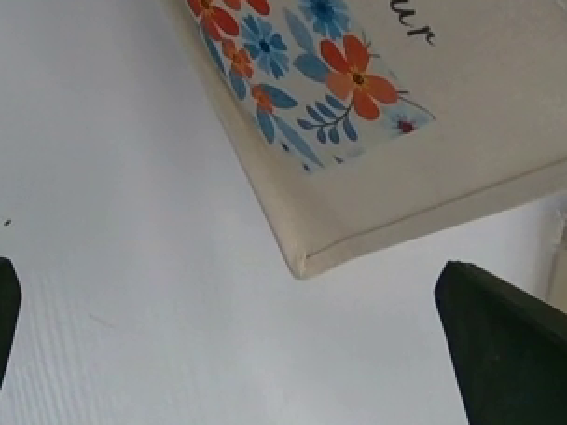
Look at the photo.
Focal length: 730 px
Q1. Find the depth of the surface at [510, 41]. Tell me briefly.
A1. Roughly 24.2 centimeters.

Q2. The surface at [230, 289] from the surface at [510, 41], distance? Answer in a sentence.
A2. It's about 21.6 centimeters.

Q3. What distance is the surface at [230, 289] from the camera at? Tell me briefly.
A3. 40.4 centimeters or so.

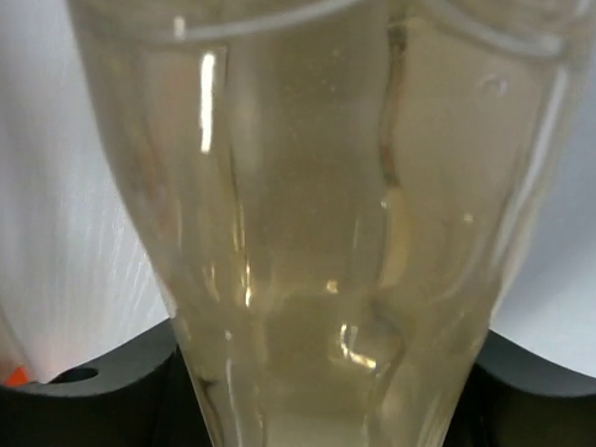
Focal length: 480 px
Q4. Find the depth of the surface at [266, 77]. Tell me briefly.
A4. Roughly 12.0 centimeters.

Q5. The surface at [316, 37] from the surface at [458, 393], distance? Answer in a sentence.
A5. It's about 8.3 centimeters.

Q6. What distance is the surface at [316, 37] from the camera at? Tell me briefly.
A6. 11.2 centimeters or so.

